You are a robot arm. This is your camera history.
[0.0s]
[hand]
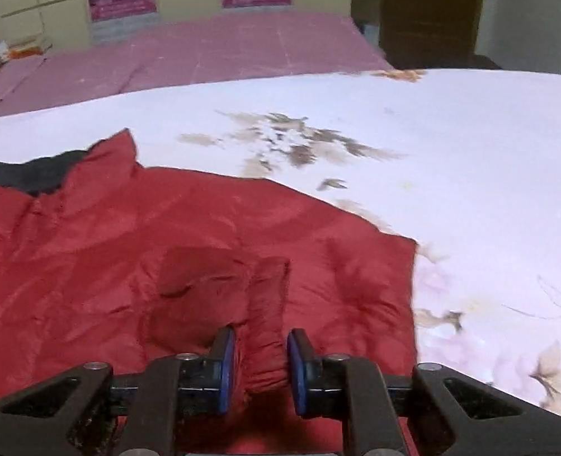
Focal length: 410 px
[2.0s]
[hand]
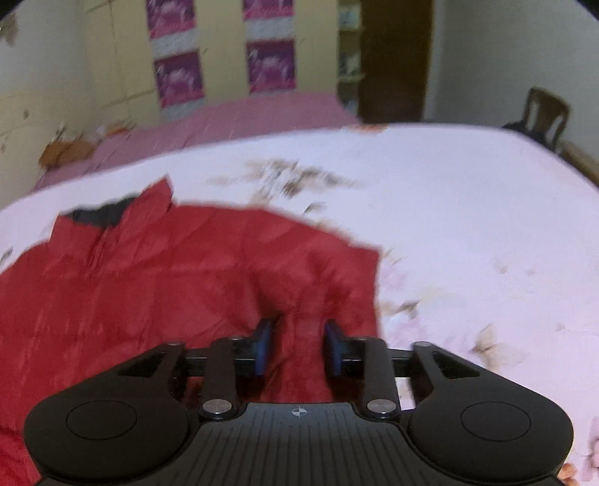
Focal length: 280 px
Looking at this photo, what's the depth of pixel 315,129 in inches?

45.1

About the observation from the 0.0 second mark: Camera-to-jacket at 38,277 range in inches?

9.3

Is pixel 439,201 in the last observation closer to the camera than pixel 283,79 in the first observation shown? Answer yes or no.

yes

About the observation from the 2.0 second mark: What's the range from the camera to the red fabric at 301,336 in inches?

5.9

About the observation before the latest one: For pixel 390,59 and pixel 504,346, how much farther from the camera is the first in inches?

91.1

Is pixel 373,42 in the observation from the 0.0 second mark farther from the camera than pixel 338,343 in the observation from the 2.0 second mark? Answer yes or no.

yes

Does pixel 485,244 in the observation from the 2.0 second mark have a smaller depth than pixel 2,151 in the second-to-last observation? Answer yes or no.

yes

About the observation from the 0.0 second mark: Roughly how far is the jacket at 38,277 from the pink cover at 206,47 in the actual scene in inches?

52.8

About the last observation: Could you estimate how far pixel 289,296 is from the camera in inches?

7.5

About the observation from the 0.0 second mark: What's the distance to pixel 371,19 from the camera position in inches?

99.9

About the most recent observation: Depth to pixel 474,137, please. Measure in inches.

18.9

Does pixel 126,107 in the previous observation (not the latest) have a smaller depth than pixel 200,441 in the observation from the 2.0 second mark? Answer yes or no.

no

